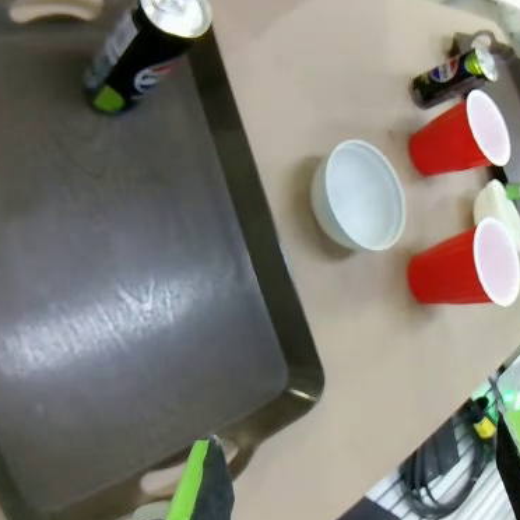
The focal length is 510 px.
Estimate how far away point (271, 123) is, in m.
0.517
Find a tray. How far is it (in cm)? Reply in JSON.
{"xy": [112, 302], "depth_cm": 36.1}
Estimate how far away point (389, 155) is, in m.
0.637
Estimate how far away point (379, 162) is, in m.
0.557
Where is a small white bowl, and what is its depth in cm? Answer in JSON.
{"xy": [358, 204], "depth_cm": 55.6}
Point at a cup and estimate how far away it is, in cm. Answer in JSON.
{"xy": [473, 267], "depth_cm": 50.7}
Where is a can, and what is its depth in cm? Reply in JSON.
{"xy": [168, 16], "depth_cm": 29.8}
